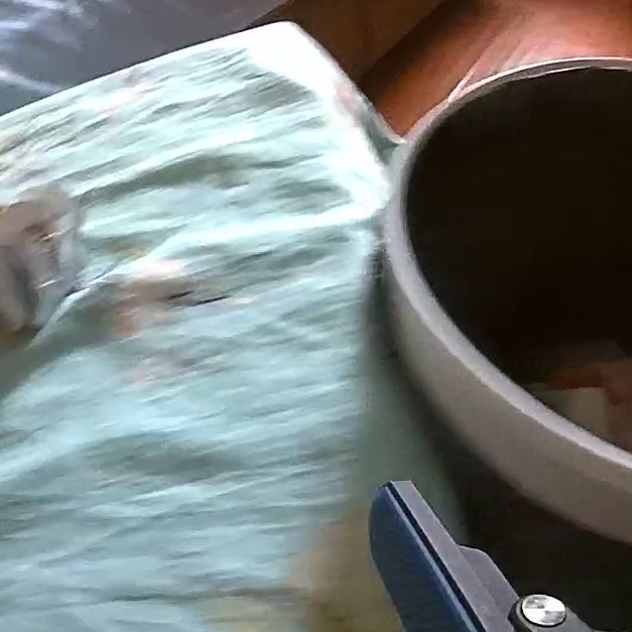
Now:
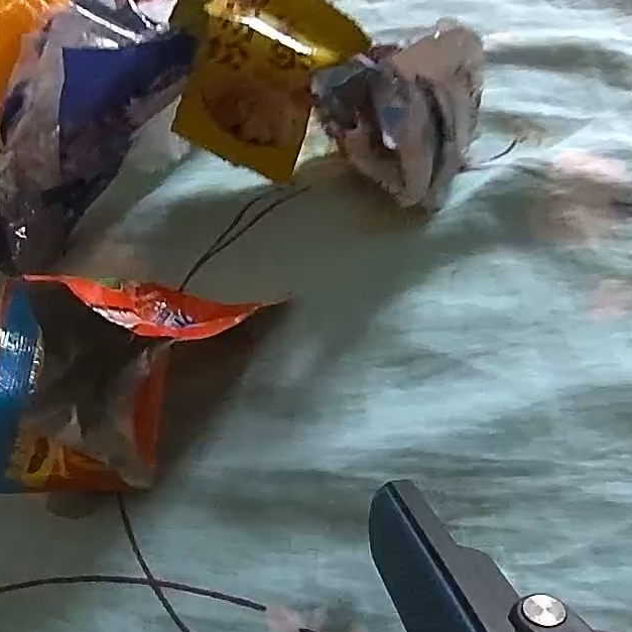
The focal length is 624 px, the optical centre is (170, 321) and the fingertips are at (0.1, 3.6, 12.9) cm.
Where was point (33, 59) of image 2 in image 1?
out of view
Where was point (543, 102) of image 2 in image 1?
[154, 218]
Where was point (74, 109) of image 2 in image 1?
out of view
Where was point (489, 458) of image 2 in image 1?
[25, 494]
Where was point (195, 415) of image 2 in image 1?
out of view
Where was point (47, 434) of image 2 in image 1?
out of view
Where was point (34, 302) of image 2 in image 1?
out of view
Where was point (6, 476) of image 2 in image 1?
out of view
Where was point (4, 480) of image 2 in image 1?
out of view
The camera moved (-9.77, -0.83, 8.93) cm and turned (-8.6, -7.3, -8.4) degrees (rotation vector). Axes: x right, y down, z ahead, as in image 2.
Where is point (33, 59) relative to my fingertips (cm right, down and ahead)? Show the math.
Same point in image 1: out of view, so can't triangulate
Depth ≈ 18.6 cm
Right of the camera ≈ -4.4 cm
Down from the camera ≈ -8.5 cm
Offset = (right, down, depth) − fingertips = (-4.4, -8.5, 18.6) − (0.1, 3.6, 12.9) = (-4.5, -12.1, 5.7) cm
Between the fingers? no
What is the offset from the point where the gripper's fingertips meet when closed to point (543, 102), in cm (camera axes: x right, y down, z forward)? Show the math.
Same point in image 1: (154, 218)
Lens distortion: too large to triangulate
Depth ≈ 18.7 cm
Right of the camera ≈ 13.6 cm
Down from the camera ≈ -8.0 cm
Offset = (right, down, depth) − fingertips = (13.6, -8.0, 18.7) − (0.1, 3.6, 12.9) = (13.5, -11.6, 5.8) cm
Between the fingers? no
